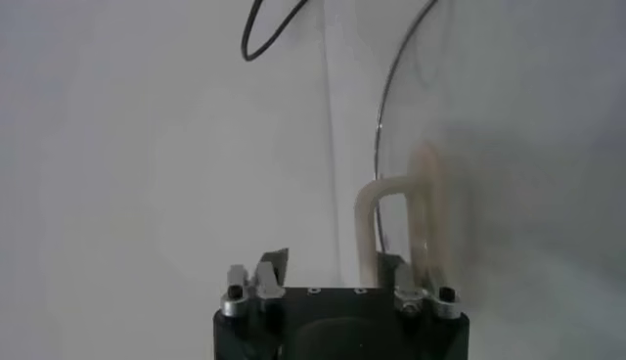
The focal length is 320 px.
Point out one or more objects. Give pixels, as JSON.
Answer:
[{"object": "round glass lid", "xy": [509, 148]}, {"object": "black cord", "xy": [248, 57]}]

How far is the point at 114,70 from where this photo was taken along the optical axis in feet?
1.34

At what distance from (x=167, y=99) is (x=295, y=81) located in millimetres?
176

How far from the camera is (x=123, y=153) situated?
0.44 m

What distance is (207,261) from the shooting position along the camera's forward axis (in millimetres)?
505

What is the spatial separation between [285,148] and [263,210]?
103mm

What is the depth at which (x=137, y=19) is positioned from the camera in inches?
15.65

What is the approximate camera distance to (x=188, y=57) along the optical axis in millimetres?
421

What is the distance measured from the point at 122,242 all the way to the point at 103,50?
0.26m

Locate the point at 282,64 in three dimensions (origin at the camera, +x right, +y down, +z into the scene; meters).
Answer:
(-0.045, -0.164, 0.448)

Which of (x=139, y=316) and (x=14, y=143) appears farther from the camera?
(x=139, y=316)

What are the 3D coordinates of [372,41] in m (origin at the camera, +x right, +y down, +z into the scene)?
(0.057, -0.139, 0.319)

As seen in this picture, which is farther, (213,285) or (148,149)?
(213,285)

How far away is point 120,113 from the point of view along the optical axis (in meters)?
0.42

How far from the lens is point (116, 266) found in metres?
0.48

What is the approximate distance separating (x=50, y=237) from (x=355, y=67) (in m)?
0.47

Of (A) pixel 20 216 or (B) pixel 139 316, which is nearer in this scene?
(A) pixel 20 216

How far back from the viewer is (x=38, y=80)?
0.39 meters
